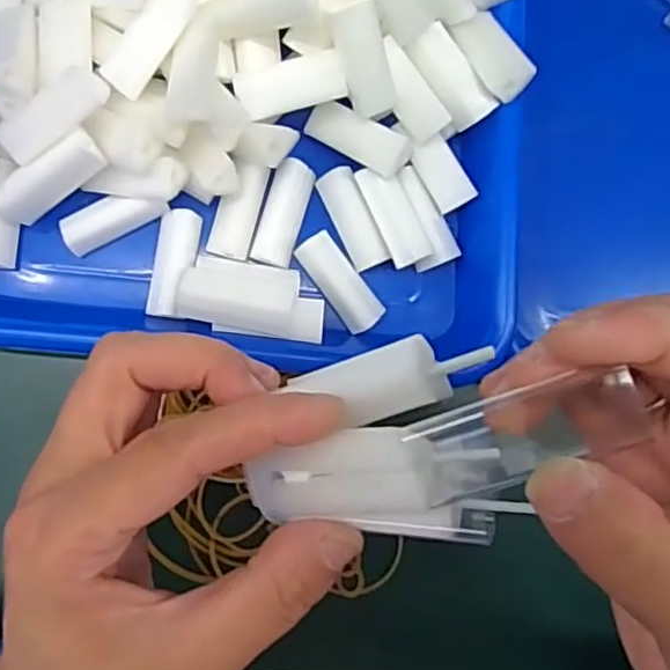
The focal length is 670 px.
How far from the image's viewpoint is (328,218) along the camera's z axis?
11.71 inches

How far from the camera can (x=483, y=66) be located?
0.280 meters

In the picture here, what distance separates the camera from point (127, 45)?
9.58 inches

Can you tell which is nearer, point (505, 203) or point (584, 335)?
point (584, 335)

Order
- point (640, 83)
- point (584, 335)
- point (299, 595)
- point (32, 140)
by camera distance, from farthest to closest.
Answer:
1. point (640, 83)
2. point (32, 140)
3. point (299, 595)
4. point (584, 335)

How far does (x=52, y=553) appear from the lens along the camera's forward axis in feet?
0.538

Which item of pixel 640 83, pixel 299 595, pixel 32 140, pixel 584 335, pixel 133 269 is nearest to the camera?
pixel 584 335

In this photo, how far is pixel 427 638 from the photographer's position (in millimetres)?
317

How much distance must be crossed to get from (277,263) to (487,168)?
0.101 meters

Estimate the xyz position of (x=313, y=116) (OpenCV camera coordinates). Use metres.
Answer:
(-0.010, -0.098, 0.289)

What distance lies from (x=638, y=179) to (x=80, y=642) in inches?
12.17

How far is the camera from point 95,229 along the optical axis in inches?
10.69

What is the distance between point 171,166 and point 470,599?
0.224m

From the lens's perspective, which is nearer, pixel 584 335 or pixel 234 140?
pixel 584 335

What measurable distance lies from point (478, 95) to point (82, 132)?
0.165 meters

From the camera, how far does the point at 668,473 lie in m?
0.198

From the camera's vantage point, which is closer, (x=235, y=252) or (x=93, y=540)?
(x=93, y=540)

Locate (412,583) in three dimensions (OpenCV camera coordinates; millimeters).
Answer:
(32, 108, 322)

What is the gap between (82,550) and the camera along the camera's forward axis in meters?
0.164

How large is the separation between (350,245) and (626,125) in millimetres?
156

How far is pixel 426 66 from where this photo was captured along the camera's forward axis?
282 millimetres

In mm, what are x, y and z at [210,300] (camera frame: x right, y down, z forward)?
(-52, -15, 270)

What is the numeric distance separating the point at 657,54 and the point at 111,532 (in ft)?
1.109
